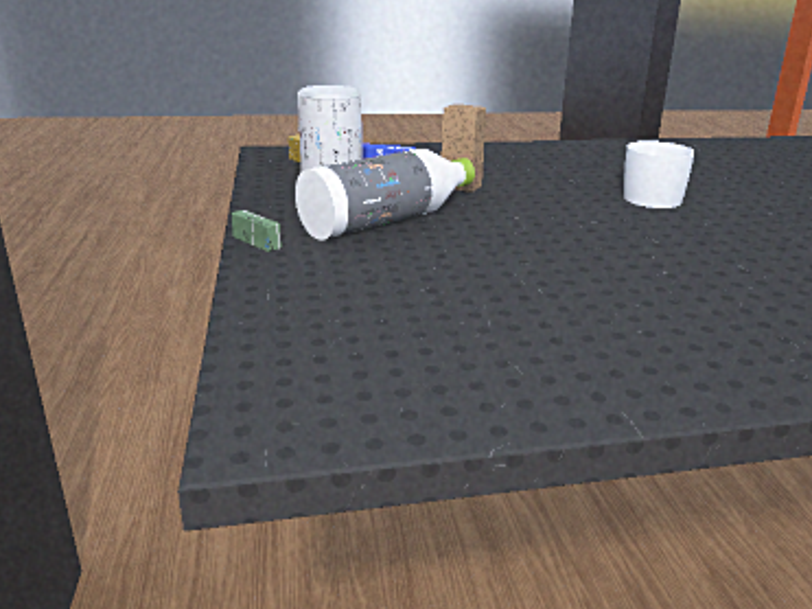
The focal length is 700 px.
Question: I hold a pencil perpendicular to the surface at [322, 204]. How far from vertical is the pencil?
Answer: 89 deg.

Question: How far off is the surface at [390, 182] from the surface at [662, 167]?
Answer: 0.31m.

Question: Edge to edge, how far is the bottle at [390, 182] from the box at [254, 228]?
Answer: 0.04m.

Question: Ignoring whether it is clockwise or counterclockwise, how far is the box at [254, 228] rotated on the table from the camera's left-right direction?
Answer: 42 deg.

